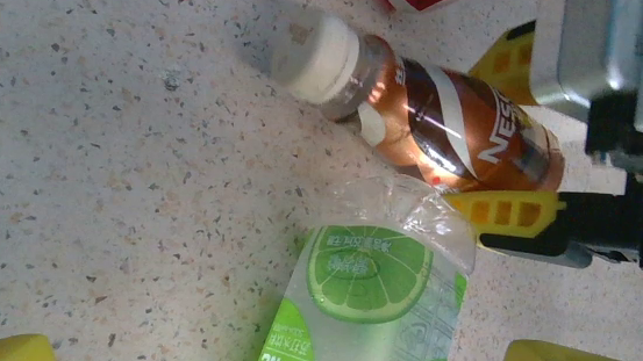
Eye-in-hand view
Rotate the picture 270 degrees clockwise. Does the white cap at (x=315, y=53) end up above or below the bottle at (x=448, y=129)? Format: JSON -> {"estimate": "below"}
Would moving the gripper rightward in the image take it from the white cap at (x=315, y=53) toward the bottle at (x=448, y=129)? Format: JSON -> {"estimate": "yes"}
Reading the image from its top edge downward, does the white cap at (x=315, y=53) come after the bottle at (x=448, y=129)? Format: JSON -> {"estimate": "no"}
